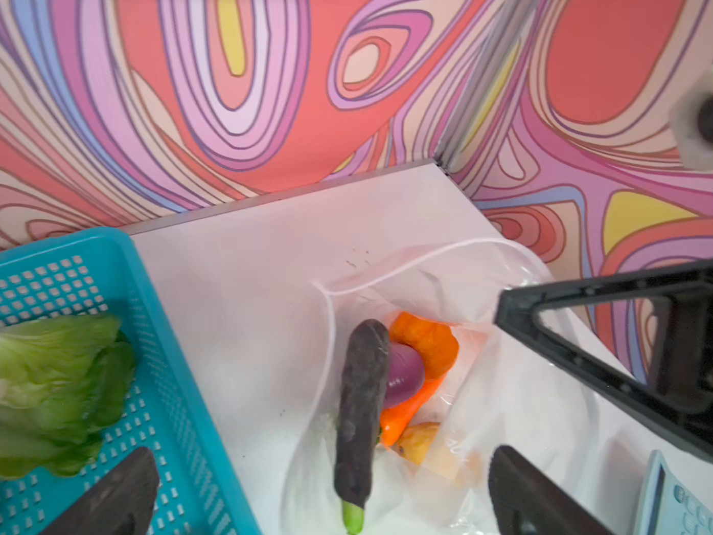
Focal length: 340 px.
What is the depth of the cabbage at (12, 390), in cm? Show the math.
Real size ≈ 12.0 cm
Edge pixels: (2, 328), (26, 475)
Apparent size = √((26 - 2)² + (475 - 328)²) = 149 px
Distance = focal length · real size / apparent size = 340 · 12.0 / 149 = 27.4 cm
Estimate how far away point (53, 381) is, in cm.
28.0
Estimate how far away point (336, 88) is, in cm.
53.0
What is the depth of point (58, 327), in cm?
31.7
